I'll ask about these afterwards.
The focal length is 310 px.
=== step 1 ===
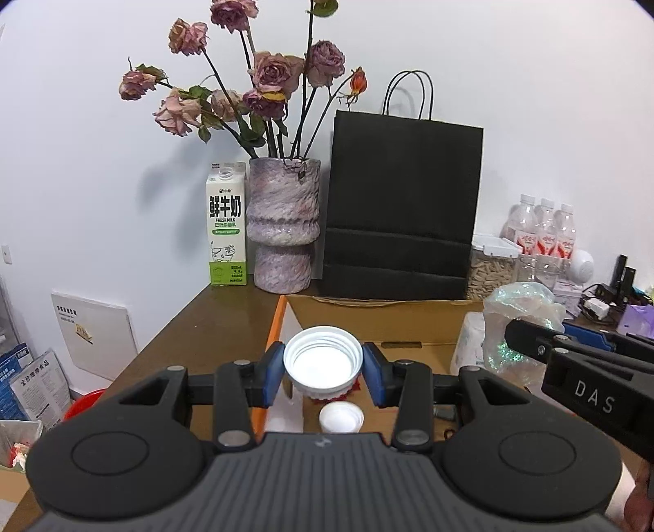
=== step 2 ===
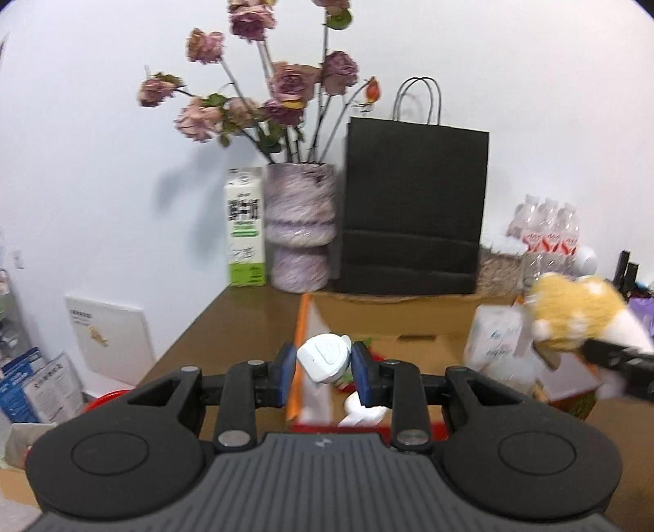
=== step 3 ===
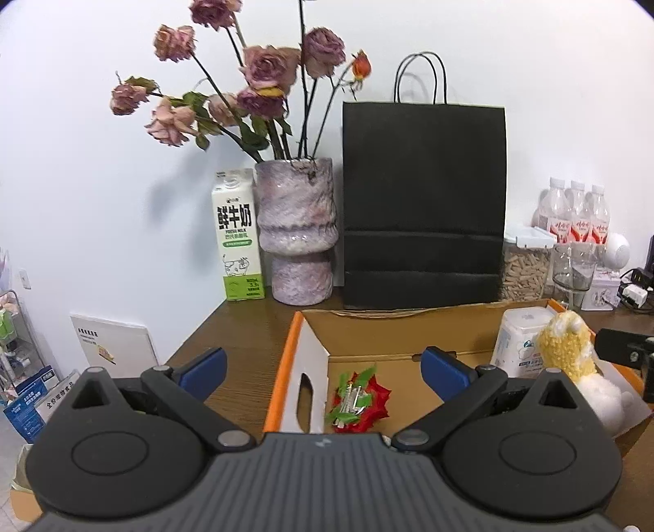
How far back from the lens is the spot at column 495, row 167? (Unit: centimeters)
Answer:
approximately 38.6 cm
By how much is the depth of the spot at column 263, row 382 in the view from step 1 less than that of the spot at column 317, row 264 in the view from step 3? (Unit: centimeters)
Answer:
40.8 cm
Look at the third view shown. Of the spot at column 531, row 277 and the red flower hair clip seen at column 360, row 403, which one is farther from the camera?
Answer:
the spot at column 531, row 277
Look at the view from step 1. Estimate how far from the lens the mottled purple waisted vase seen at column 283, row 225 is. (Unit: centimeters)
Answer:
approximately 50.5 cm
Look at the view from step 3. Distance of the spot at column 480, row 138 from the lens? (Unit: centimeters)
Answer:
approximately 37.9 cm
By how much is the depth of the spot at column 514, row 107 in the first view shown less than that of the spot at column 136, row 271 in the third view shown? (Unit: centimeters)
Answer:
22.1 cm
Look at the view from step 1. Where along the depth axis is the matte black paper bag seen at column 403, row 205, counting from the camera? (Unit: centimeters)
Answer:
approximately 49.1 cm
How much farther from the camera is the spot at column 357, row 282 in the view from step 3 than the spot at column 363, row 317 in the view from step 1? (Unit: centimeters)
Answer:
8.9 cm
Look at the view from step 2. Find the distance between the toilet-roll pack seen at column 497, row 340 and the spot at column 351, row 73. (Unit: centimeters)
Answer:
approximately 42.1 cm
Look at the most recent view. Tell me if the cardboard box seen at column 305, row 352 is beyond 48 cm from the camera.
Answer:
no
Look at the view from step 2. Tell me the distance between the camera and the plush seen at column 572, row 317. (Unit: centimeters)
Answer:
approximately 16.1 cm
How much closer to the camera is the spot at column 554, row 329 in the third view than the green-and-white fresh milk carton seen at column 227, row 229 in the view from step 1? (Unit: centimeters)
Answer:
32.6 cm
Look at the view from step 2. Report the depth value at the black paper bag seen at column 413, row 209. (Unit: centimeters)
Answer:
approximately 51.6 cm
